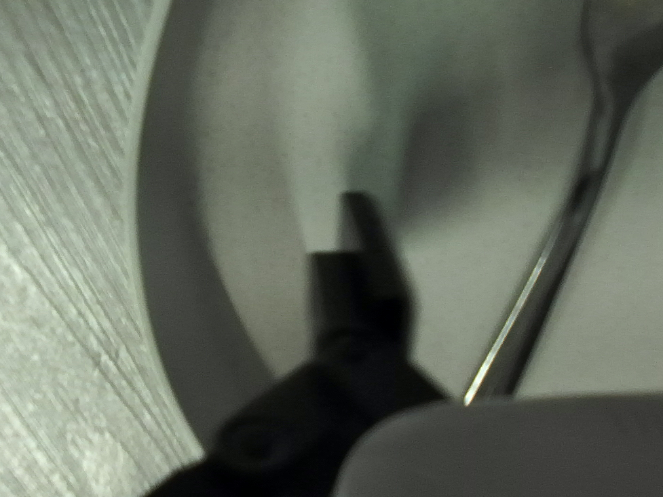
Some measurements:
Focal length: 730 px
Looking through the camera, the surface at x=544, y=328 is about 0.186m away.
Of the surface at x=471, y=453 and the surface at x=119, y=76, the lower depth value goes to the surface at x=471, y=453.
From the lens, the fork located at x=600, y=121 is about 0.162m away.
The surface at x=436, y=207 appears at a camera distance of 0.167m.
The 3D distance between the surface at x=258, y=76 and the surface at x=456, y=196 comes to 0.052m.
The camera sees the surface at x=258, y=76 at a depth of 0.146m.
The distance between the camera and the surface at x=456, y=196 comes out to 0.166m.
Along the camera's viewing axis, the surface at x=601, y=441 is 0.083m out.
